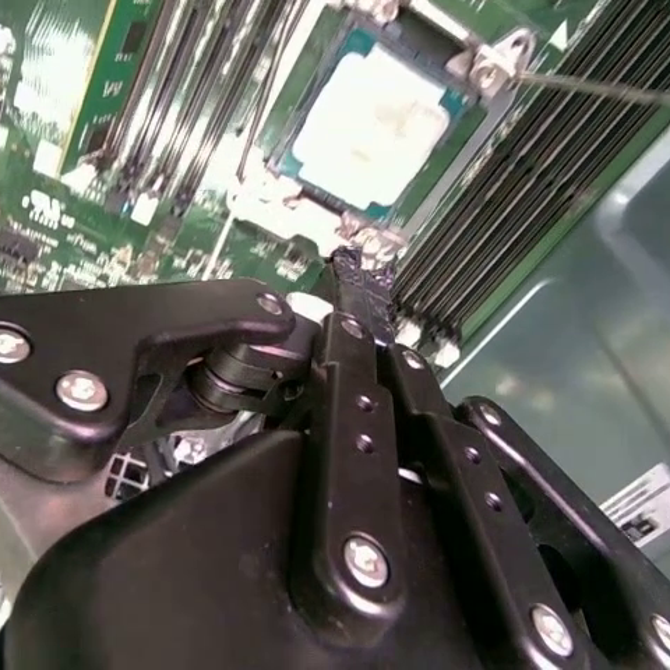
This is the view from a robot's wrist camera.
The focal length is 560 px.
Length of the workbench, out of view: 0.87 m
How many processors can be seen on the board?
Just one.
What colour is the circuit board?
The circuit board is green.
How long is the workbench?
The workbench is 0.87 m long.
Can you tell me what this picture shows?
A black robotic gripper is reaching toward a metal-topped processor in its socket on a green circuit board, with rows of dark memory slots on either side.
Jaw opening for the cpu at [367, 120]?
Approximately 0.043 m
